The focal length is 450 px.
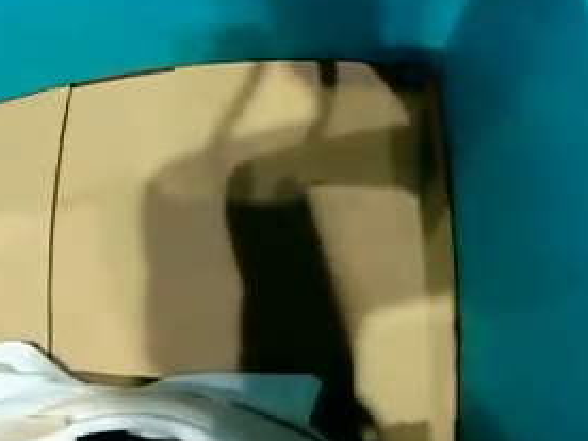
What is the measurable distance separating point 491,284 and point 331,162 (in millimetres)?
100

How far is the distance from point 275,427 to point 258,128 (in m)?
0.15

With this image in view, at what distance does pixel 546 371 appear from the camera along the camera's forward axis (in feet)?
0.40

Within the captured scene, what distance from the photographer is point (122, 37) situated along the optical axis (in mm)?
215

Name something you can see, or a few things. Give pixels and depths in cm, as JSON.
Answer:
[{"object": "box", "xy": [565, 229], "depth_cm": 11.8}]

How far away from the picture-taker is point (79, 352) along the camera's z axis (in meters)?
0.21

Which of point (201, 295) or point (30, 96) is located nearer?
point (201, 295)

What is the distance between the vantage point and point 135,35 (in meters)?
0.21

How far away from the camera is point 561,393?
0.367 ft

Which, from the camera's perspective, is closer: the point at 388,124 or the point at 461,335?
the point at 461,335

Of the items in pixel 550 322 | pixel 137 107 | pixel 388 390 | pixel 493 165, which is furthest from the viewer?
pixel 137 107

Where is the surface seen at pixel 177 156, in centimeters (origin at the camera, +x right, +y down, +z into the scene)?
(-6.1, -3.5, 23.3)

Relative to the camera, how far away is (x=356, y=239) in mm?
219

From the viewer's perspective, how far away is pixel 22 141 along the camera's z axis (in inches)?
9.51

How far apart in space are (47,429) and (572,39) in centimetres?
19.3

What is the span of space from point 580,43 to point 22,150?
10.99 inches

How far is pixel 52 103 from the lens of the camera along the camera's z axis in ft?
0.81

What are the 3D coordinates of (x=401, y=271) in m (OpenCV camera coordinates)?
(0.052, 0.024, 0.214)
